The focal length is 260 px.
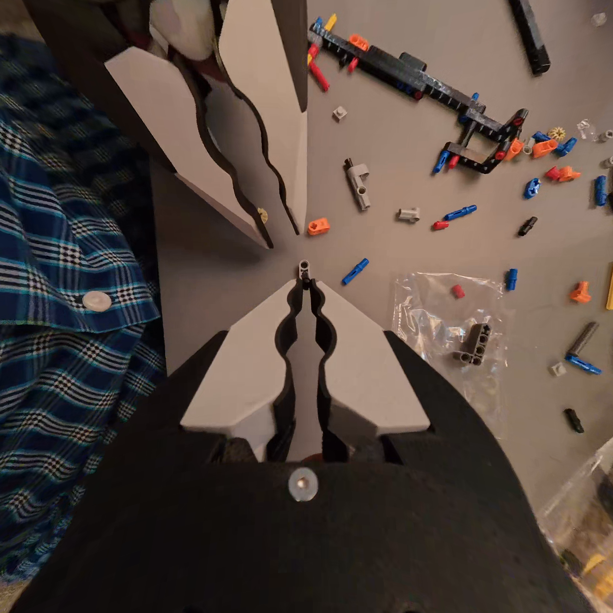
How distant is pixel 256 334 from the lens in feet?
0.303

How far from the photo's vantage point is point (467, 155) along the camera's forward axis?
19.3 cm

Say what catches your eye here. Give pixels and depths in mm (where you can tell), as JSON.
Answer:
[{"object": "thin black pin", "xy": [306, 284]}, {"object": "black bar", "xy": [530, 36], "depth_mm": 208}]

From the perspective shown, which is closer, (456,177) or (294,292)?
(294,292)

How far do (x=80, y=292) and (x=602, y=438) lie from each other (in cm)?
34.2

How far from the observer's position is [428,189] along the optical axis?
0.199m

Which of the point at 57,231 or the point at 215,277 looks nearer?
the point at 57,231

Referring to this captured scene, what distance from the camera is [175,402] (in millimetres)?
69

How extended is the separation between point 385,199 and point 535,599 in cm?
20.4

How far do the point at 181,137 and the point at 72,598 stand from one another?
14.3cm

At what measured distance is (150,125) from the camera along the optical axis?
11.0 cm

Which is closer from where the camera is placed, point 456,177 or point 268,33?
point 268,33

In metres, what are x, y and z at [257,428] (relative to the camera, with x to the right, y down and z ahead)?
(-0.013, 0.032, 0.067)

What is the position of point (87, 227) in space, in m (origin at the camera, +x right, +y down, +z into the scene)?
(-0.110, -0.039, 0.129)

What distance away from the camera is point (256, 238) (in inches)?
6.27

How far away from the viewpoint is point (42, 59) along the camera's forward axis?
0.653 ft

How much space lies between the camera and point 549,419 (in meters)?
0.187

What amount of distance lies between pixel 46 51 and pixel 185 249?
200 millimetres
